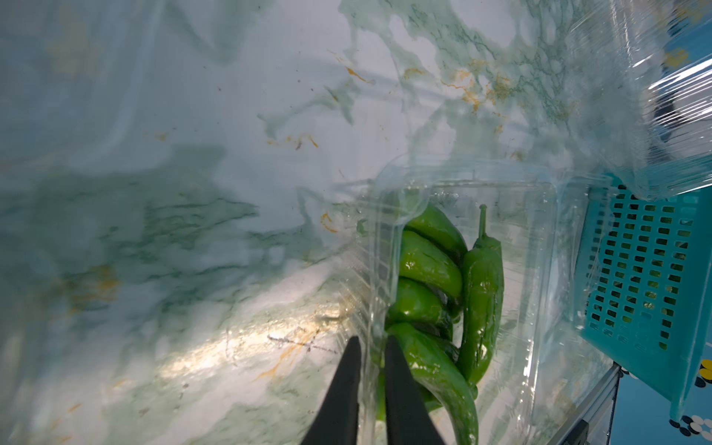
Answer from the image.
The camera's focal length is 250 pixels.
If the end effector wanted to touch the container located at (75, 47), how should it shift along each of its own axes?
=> The container located at (75, 47) is 9.2 cm to the left, 9.5 cm up and 2.9 cm forward.
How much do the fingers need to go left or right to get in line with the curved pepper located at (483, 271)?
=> About 6.7 cm to the right, I think.
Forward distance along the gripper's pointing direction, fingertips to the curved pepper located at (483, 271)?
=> 5.2 cm or so.
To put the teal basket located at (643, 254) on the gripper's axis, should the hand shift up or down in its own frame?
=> For pointing at the teal basket located at (643, 254), the required vertical shift in the gripper's own frame is down.
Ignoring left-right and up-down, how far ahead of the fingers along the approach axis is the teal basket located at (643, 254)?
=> 16.0 cm ahead.
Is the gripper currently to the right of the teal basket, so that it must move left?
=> no
